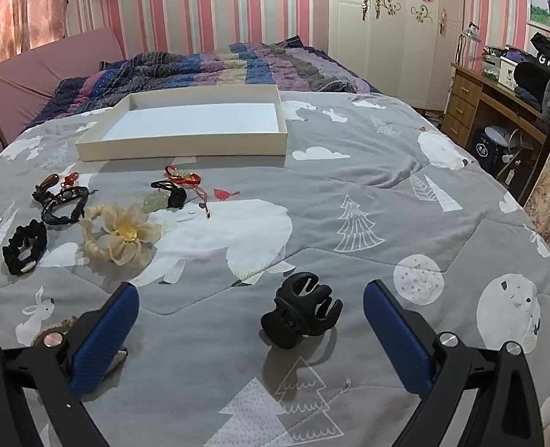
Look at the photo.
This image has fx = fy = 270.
**the depth at the grey quilt at (337, 186)? Say it as you would aloud.**
Thirty-two centimetres

**In this image, which is closer: the spot at pixel (276, 193) or the spot at pixel (215, 232)?**
The spot at pixel (215, 232)

**What's the range from the camera to the spot at pixel (96, 37)? Say it as you would aloud.**
One hundred eighty-one centimetres

**Measure the straight-line distance from the grey quilt at (337, 186) to the spot at pixel (246, 225). Say it as you would aloud.**
Thirteen centimetres

**Which has the larger depth value, the spot at pixel (72, 194) or the spot at pixel (220, 77)?**
The spot at pixel (220, 77)

**In this picture, how far from the camera is the spot at pixel (226, 207)? Say it as you would aloud.**
Twenty-nine centimetres

